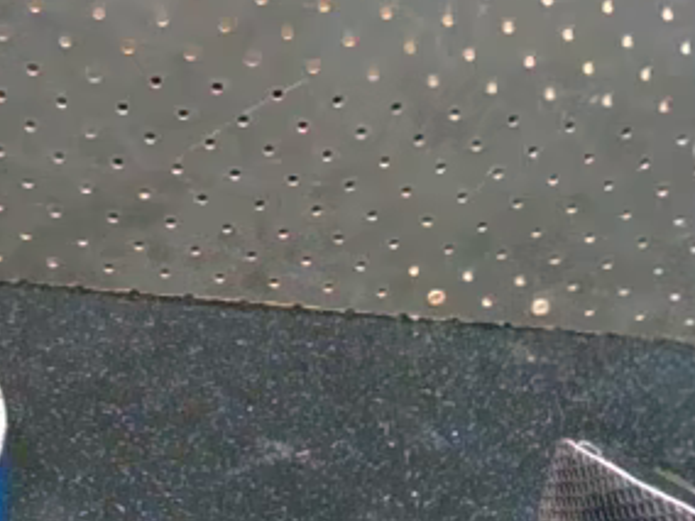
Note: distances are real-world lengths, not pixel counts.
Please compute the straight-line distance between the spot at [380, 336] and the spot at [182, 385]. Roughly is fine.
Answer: Straight-line distance, the spot at [380, 336] to the spot at [182, 385]: 4 in.
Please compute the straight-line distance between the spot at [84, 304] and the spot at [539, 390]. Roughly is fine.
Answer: Straight-line distance, the spot at [84, 304] to the spot at [539, 390]: 8 in.
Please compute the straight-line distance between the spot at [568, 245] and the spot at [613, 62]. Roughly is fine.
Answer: Straight-line distance, the spot at [568, 245] to the spot at [613, 62]: 3 in.
